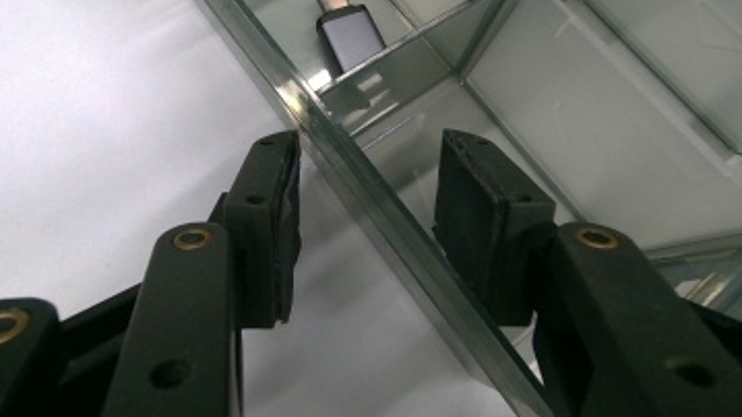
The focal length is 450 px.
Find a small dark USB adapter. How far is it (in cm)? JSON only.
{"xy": [352, 40], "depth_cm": 11.4}
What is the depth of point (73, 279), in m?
0.101
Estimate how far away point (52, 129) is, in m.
0.111
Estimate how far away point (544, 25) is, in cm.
8.6
